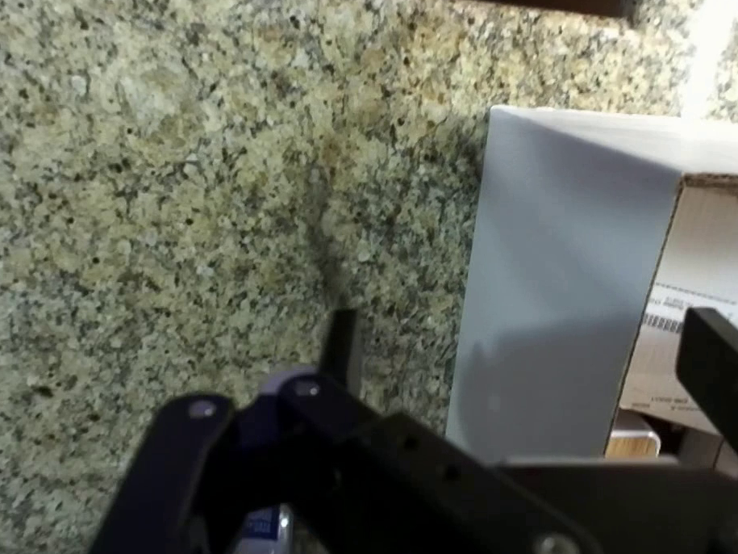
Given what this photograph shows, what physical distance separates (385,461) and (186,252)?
40.2 cm

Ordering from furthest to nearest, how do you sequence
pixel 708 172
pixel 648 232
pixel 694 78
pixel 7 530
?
pixel 7 530, pixel 694 78, pixel 648 232, pixel 708 172

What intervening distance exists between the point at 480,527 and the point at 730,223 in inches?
11.33

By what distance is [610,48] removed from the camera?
1.474ft

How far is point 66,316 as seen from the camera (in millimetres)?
470

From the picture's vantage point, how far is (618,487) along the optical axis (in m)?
0.089

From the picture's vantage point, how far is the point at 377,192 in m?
0.460

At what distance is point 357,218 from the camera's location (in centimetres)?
46.5

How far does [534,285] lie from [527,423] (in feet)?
0.269

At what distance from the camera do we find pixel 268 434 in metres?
0.114

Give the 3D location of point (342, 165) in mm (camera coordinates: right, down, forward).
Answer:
(-20, -84, 451)

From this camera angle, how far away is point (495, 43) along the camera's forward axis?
1.427 ft

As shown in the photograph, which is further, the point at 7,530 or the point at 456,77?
the point at 7,530

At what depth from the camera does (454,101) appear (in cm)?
44.5

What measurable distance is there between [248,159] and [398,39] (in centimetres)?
14.0

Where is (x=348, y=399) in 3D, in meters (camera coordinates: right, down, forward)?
(-0.004, 0.023, 0.114)

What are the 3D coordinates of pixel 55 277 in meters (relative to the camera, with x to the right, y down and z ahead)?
(-0.232, 0.000, 0.459)

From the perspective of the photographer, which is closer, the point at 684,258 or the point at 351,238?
the point at 684,258

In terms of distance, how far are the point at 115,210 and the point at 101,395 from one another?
154 millimetres

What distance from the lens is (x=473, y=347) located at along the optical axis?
0.464 metres

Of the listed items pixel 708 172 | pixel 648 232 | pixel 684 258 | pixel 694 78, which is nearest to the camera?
pixel 708 172

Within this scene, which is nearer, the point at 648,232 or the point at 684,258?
the point at 648,232

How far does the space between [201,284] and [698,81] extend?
0.435 meters
